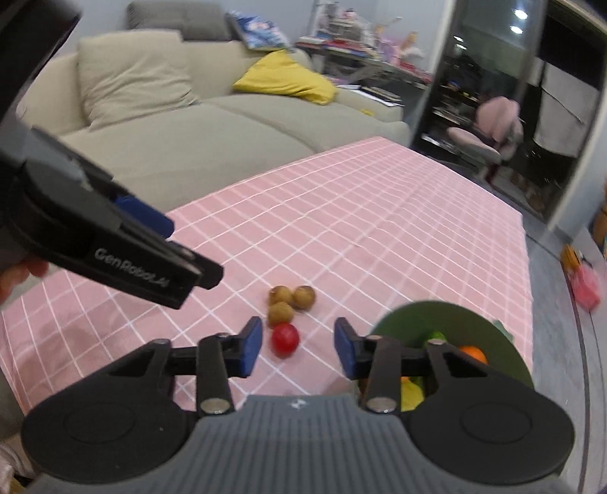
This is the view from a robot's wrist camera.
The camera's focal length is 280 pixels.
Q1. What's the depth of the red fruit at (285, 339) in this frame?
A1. Approximately 26 cm

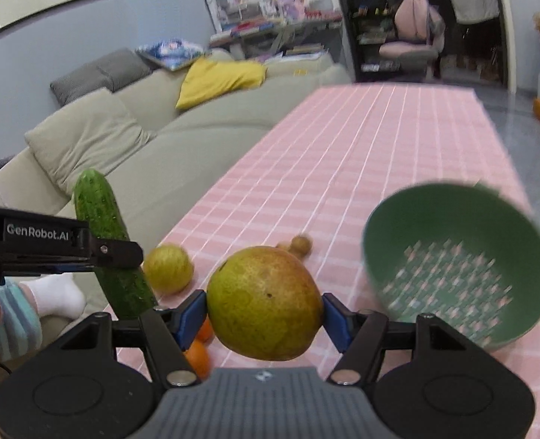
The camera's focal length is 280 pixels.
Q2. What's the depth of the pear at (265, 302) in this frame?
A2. Approximately 11 cm

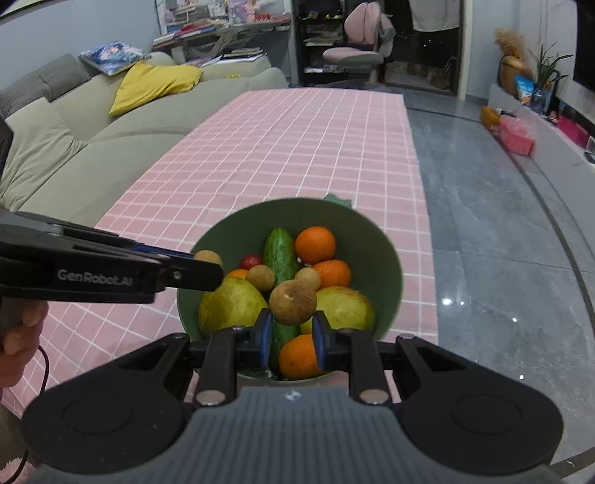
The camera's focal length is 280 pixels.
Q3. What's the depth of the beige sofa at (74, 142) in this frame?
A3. Approximately 77 cm

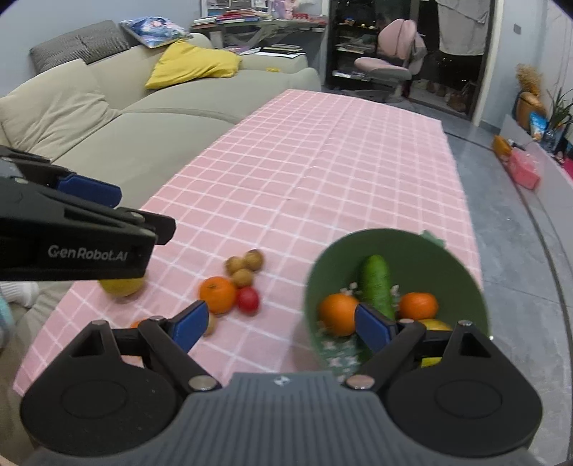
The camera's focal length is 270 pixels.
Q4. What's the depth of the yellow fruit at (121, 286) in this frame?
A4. Approximately 28 cm

